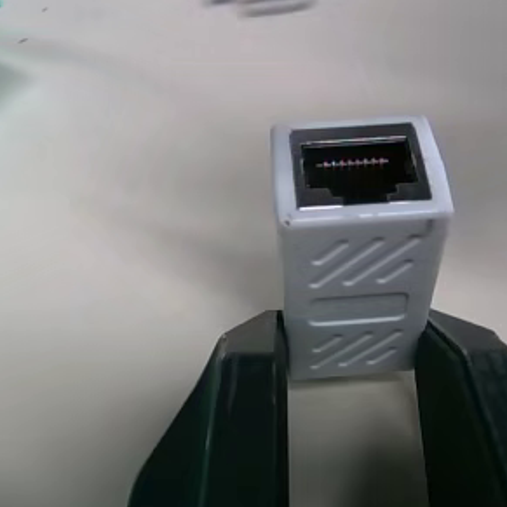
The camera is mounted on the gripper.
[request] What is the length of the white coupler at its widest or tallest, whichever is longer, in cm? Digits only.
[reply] 4
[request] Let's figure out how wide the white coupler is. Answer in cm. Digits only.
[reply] 2
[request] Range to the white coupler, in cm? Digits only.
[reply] 8
